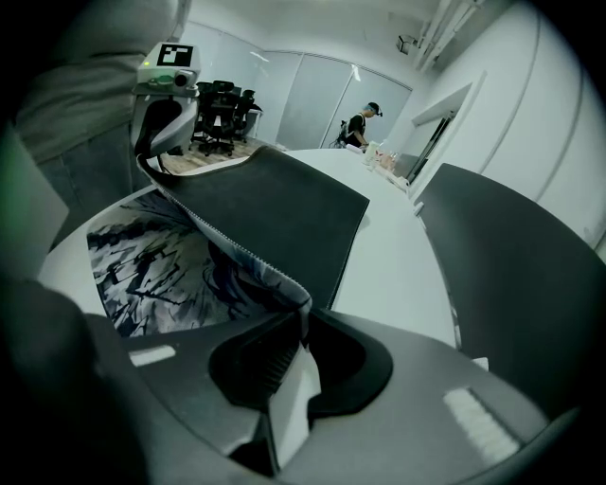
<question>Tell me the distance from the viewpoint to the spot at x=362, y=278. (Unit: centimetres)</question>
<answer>Around 17.4 cm.</answer>
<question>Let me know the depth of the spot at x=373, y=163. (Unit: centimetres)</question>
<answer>Roughly 86.7 cm.</answer>
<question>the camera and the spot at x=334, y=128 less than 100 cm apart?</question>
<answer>No.</answer>
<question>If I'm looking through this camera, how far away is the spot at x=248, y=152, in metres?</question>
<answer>About 2.523 m.</answer>
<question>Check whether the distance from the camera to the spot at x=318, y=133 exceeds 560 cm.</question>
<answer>No.</answer>
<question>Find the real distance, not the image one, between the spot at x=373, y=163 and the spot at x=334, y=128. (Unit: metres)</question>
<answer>About 2.533 m apart.</answer>
